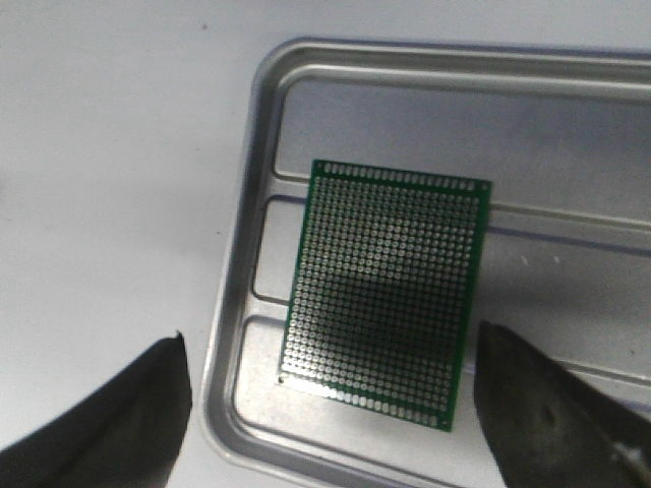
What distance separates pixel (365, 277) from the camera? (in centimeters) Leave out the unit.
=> 17.1
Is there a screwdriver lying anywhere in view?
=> No
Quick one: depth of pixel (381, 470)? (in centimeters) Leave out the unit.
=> 16.4
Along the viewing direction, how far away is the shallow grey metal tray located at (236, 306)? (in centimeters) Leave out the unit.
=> 18.2
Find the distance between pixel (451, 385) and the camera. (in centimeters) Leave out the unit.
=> 15.9
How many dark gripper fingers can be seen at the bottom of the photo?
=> There are two dark gripper fingers.
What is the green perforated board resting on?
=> A shallow silver metal tray
